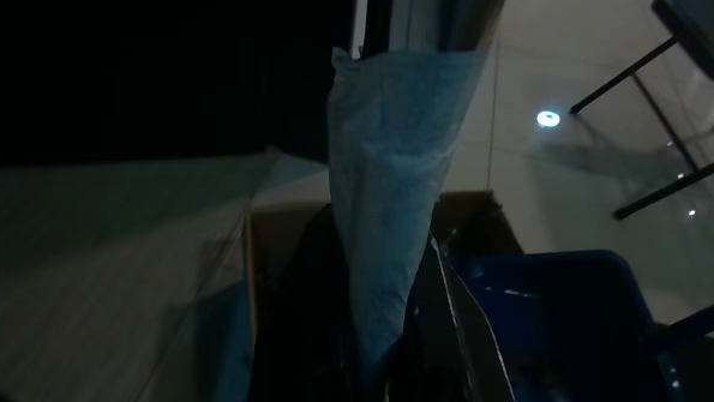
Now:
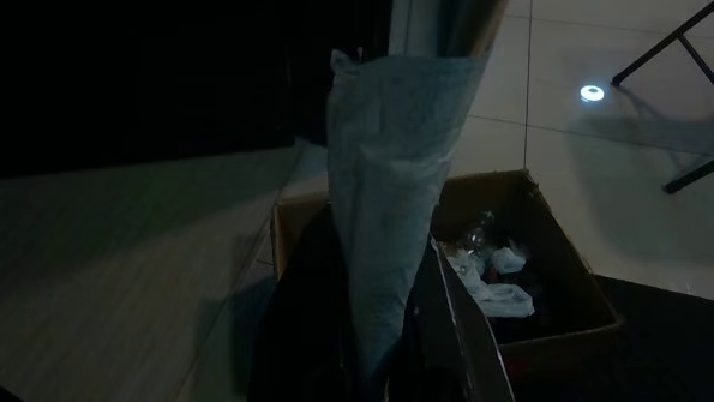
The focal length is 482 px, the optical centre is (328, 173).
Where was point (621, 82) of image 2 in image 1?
[578, 111]
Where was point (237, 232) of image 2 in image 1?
[205, 237]
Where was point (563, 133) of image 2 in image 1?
[524, 157]
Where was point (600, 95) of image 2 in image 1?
[555, 121]
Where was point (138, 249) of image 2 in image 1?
[103, 249]
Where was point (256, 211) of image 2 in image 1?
[225, 217]
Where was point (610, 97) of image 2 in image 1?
[566, 125]
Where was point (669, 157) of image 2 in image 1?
[617, 185]
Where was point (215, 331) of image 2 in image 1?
[179, 336]
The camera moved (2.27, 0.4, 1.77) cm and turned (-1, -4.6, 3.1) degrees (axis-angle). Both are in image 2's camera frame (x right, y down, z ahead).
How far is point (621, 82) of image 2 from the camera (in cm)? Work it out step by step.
In image 1: (578, 111)
Lens distortion: small
Corrected for the turn = (578, 111) rotated by (1, 4.6, -3.1) degrees = (626, 84)
Shift in x = 626 - 621 = 5 px, too small to triangulate
Depth ≈ 131.0 cm
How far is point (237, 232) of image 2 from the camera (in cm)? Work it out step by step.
In image 1: (205, 237)
Lens distortion: small
Corrected for the turn = (205, 237) rotated by (1, 4.6, -3.1) degrees = (249, 233)
Shift in x = 249 - 237 = 12 px
Pixels from centre = 249 - 328 = -79 px
Depth = (focal length · move right - pixels from centre · move ahead) / shift = (482 · 2.27 - (-79) · 1.77) / 12 = (1094.14 - (-139.83)) / 12 = 1233.97 / 12 = 102.8 cm
